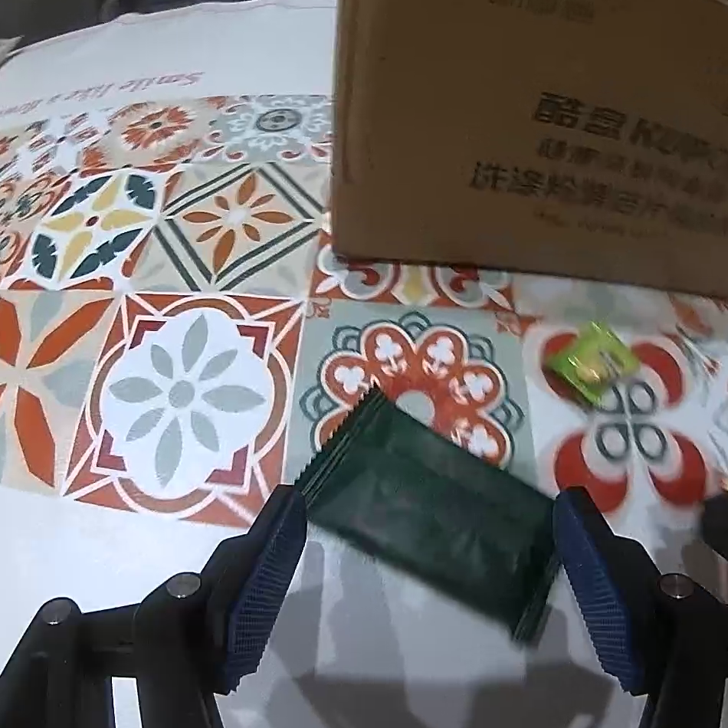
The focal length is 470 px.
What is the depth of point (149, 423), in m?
0.157
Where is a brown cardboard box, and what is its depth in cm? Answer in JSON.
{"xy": [543, 100], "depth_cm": 13.6}
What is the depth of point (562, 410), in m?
0.188
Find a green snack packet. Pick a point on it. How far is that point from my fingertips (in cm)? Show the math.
Where the fingertips would meet: at (429, 497), depth ≈ 13.1 cm
Green snack packet: at (595, 359), depth ≈ 18.7 cm
Forward = object depth - fingertip depth = 18.7 - 13.1 = 5.6 cm
Right of the fingertips ≈ 6.8 cm
Down from the fingertips ≈ -4.1 cm
Total distance = sqrt(forward^2 + right^2 + down^2) = sqrt(5.6^2 + 6.8^2 + (-4.1)^2) = 9.7 cm
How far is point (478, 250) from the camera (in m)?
0.205
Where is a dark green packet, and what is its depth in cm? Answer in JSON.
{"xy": [390, 487], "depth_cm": 15.1}
